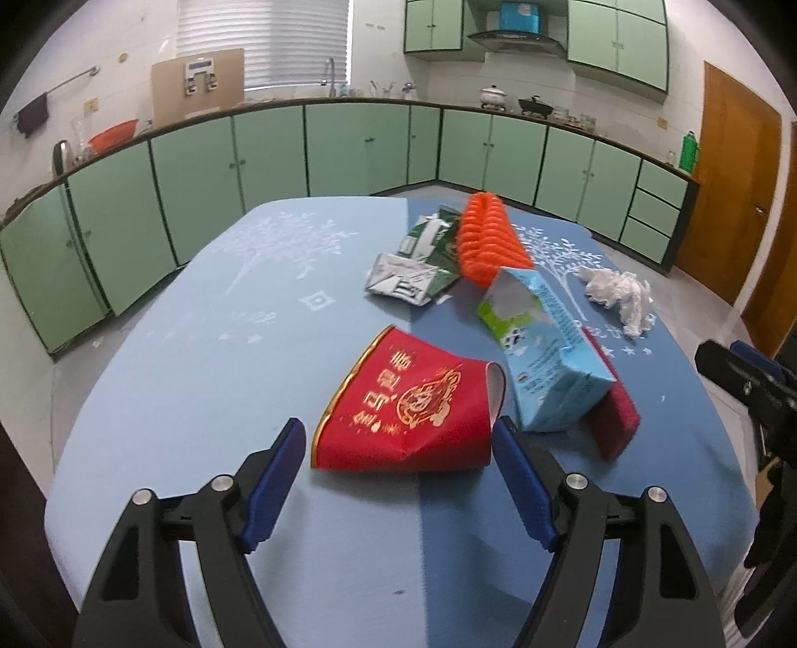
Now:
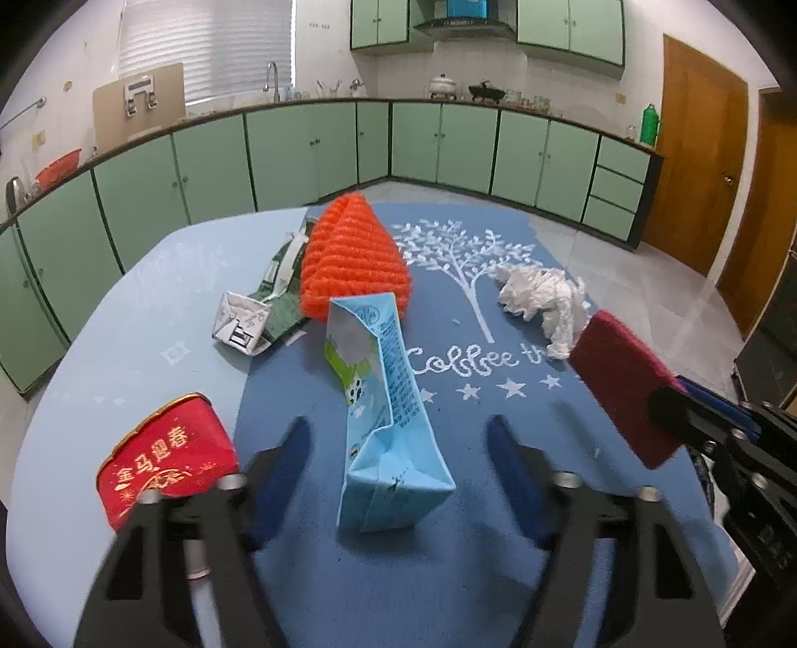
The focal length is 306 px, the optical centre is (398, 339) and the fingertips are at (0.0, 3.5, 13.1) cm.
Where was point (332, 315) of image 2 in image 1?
[499, 279]
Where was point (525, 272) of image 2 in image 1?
[606, 273]
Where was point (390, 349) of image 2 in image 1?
[549, 305]
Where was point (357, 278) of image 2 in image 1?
[509, 256]
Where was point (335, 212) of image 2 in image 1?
[478, 205]
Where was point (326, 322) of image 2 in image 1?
[489, 285]
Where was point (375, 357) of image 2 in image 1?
[538, 310]
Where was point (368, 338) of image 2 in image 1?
[531, 297]
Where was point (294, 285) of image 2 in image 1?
[436, 258]
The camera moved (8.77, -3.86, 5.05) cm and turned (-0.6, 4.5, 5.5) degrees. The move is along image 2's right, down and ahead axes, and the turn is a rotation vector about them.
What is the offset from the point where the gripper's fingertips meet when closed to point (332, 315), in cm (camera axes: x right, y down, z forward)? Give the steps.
Match in image 1: (499, 279)
Lens distortion: small
Without the rotation = (499, 279) rotated by (0.6, -4.5, -5.5) degrees = (467, 269)
Parallax in x = 467 - 332 = 135 px
Pixels from centre = 467 - 398 = 69 px
Depth = (focal length * move right - pixels from centre * move ahead) / parallax = (306 * 8.77 - 69 * 5.05) / 135 = (2683.62 - 348.45) / 135 = 2335.17 / 135 = 17.3 cm
Right of the camera = (x - centre x) * depth / focal length = (332 - 398) * 17.3 / 306 = -3.7 cm
Down from the camera = (y - centre y) * depth / focal length = (315 - 339) * 17.3 / 306 = -1.4 cm
Offset = (right, down, depth) - fingertips = (-3.7, -1.4, 17.3) - (0.0, 3.5, 13.1) = (-3.7, -4.9, 4.2) cm
Between the fingers? no
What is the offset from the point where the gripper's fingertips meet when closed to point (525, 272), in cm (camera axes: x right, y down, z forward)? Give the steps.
Match in image 1: (606, 273)
Lens distortion: too large to triangulate
Depth: about 22.1 cm
Right of the camera: about 9.9 cm
Down from the camera: about -5.2 cm
Offset = (right, down, depth) - fingertips = (9.9, -5.2, 22.1) - (0.0, 3.5, 13.1) = (9.9, -8.7, 9.0) cm
Between the fingers? no
